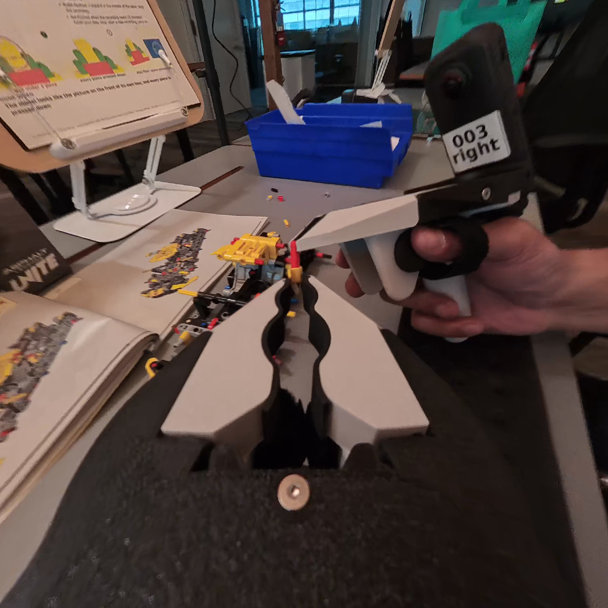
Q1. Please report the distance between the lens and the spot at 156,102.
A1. 16.4 inches

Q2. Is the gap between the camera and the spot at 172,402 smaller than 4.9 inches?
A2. yes

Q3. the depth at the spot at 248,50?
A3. 195.6 inches

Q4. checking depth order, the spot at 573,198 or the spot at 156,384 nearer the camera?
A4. the spot at 156,384

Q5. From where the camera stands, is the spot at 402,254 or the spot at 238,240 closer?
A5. the spot at 402,254

